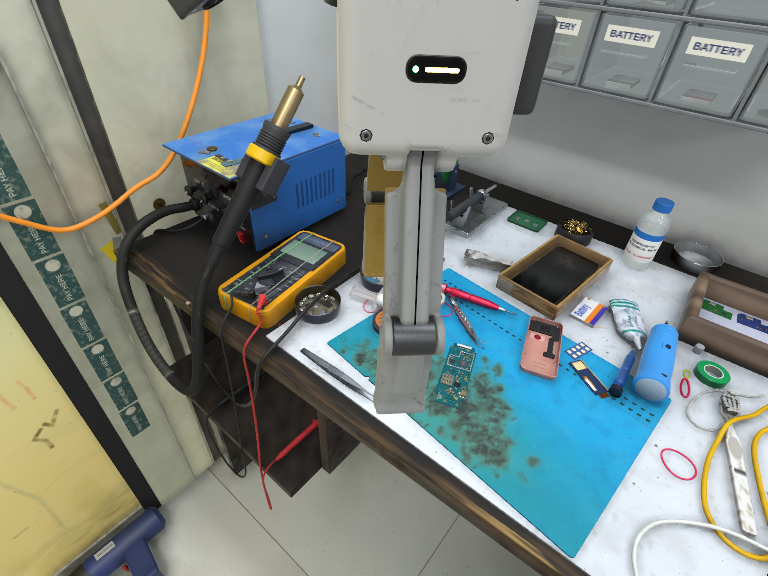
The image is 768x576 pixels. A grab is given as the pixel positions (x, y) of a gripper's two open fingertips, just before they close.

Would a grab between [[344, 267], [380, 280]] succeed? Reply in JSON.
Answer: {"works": false, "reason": "off_balance"}

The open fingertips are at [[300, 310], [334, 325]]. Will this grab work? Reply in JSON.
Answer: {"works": true}

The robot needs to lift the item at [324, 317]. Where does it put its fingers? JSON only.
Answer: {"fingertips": [[305, 303], [343, 320]]}

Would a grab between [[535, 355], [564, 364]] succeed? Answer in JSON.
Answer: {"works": true}

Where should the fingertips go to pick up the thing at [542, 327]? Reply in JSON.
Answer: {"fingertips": [[534, 345], [567, 356]]}

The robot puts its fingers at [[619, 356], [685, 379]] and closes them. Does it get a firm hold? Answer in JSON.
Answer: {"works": true}

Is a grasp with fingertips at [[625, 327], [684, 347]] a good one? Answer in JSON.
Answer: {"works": false, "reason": "off_balance"}

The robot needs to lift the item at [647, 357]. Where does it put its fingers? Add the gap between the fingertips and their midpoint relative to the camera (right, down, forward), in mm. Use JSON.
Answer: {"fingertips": [[628, 355], [677, 375]], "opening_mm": 54, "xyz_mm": [326, 93, 526]}

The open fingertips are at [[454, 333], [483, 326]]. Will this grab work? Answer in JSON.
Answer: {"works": true}

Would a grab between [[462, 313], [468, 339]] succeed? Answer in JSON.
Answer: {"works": false, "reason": "slips"}

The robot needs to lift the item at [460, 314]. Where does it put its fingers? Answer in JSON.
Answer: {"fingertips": [[446, 325], [480, 320]]}

